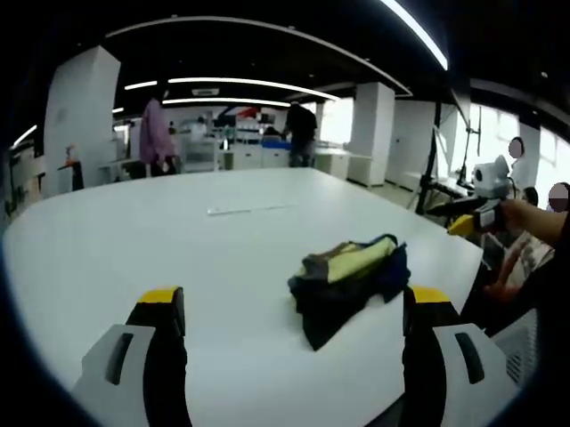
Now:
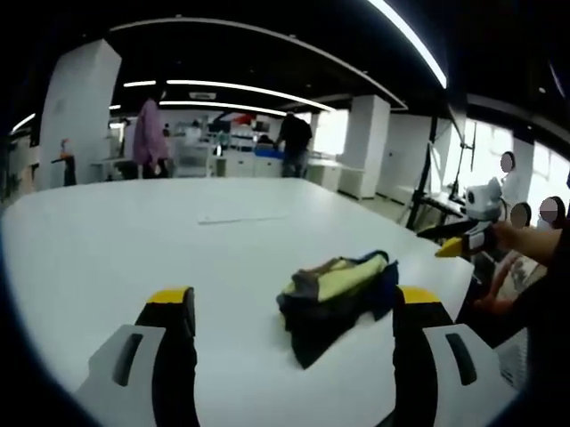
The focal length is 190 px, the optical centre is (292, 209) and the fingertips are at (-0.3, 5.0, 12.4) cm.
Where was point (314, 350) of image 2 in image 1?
[325, 332]
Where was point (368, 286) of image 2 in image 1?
[377, 268]
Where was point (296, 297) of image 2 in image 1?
[307, 279]
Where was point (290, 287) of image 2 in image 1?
[301, 271]
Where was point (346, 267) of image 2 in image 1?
[355, 250]
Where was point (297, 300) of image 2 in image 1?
[308, 282]
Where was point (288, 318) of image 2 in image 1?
[298, 300]
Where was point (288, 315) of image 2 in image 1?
[298, 297]
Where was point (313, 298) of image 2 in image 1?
[323, 280]
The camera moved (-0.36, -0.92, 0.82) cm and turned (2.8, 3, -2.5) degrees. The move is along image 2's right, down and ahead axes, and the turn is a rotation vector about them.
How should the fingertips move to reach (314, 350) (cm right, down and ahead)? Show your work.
Same point in image 1: (325, 332)
Lens distortion: too large to triangulate
Depth ≈ 19.3 cm
Right of the camera ≈ 2.9 cm
Down from the camera ≈ 18.2 cm
Offset = (right, down, depth) - fingertips = (2.9, 18.2, 19.3) - (-0.3, 5.0, 12.4) = (3.2, 13.2, 6.9) cm
Would closing now pinch that exact spot? no
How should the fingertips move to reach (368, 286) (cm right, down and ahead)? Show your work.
Same point in image 1: (377, 268)
Lens distortion: too large to triangulate
Depth ≈ 27.8 cm
Right of the camera ≈ 12.6 cm
Down from the camera ≈ 12.8 cm
Offset = (right, down, depth) - fingertips = (12.6, 12.8, 27.8) - (-0.3, 5.0, 12.4) = (12.9, 7.8, 15.4) cm
Would closing now pinch that exact spot? no
